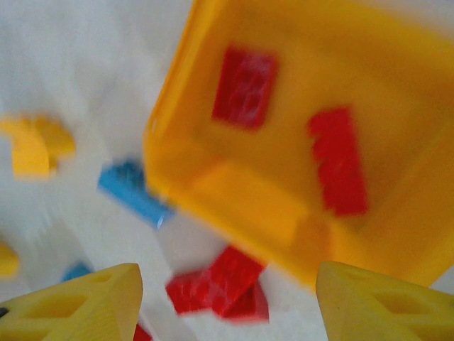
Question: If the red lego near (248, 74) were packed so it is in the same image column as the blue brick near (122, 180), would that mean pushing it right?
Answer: no

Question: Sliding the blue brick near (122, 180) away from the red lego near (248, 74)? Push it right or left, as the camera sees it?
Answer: left

